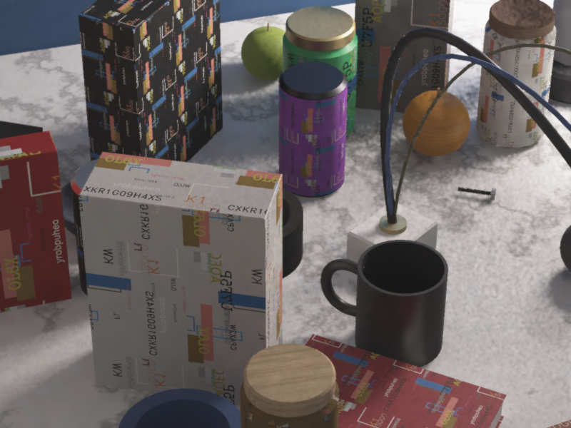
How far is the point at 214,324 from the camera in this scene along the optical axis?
1.300 m

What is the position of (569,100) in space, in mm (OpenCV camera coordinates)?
(305, -122, 1720)

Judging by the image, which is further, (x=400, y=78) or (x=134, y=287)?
(x=400, y=78)

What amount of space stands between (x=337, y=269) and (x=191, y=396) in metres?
0.187

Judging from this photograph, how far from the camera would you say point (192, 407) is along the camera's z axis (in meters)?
1.290

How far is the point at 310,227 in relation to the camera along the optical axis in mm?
1549

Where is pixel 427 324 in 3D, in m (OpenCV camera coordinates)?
(0.121, 0.094, 1.362)

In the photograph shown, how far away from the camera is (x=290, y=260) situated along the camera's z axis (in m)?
1.481

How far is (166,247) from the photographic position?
1.262m

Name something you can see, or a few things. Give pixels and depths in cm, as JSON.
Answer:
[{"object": "mug", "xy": [392, 314], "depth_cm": 134.8}, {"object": "box", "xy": [180, 272], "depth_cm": 127.5}]

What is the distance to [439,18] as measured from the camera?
1.636 m

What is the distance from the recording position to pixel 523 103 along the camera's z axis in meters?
1.267

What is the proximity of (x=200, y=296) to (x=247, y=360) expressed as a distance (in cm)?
7.3

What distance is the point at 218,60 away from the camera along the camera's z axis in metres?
1.630

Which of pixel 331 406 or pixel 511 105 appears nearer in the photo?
pixel 331 406

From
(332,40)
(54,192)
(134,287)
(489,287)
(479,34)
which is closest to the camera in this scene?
(134,287)

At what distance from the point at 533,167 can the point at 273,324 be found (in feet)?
1.404

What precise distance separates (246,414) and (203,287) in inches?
5.55
